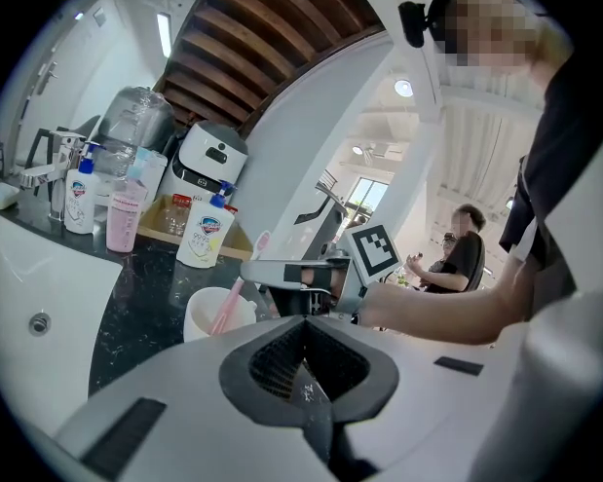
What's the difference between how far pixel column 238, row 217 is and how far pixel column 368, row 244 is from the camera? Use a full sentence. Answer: Along the optical axis, pixel column 238, row 217 is offset behind pixel column 368, row 244 by 94.9 centimetres.
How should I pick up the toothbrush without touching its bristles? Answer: Grip it by the handle.
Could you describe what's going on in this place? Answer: A gripper is held near a dark countertop beside a white sink, where pump bottles and a toothbrush in a cup are set out. A person in a dark top stands close by on the right, and another person in dark clothing is in the background. The room is bright, with white walls and wooden slats overhead.
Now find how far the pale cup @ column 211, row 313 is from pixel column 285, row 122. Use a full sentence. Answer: The distance of pixel column 285, row 122 from the pale cup @ column 211, row 313 is about 145.4 centimetres.
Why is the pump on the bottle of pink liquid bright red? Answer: The pump on the bottle of pink liquid isn't red; it's a pale blue.
